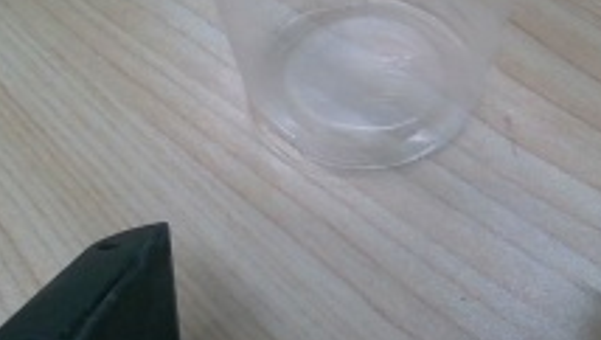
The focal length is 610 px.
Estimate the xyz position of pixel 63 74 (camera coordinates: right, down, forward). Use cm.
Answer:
(-5.1, -2.0, 13.9)

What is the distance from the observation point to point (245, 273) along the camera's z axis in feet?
0.357

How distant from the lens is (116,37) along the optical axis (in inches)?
5.65

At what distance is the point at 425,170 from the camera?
117 millimetres

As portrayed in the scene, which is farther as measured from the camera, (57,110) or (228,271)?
(57,110)

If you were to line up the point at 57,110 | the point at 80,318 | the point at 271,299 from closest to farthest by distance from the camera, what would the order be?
1. the point at 80,318
2. the point at 271,299
3. the point at 57,110

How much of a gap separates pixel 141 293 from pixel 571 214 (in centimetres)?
7.7

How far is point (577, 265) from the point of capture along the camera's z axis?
0.340 ft

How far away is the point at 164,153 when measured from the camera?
0.409ft

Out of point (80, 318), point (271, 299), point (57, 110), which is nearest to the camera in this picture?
point (80, 318)

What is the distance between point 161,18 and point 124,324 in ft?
0.303

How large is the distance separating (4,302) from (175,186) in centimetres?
3.6

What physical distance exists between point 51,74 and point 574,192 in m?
0.112

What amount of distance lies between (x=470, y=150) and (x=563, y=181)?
0.019 metres

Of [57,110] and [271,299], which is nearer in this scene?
[271,299]

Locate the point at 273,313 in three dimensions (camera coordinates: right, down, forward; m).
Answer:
(-0.004, 0.025, 0.104)

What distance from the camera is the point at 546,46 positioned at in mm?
132

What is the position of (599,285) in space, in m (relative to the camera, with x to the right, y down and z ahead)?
(0.052, 0.020, 0.101)

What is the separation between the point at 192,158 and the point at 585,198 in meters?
0.076

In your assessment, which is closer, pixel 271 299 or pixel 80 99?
pixel 271 299

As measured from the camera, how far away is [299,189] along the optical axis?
11.7 cm

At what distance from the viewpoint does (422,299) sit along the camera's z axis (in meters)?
0.103

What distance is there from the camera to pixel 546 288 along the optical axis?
102 millimetres
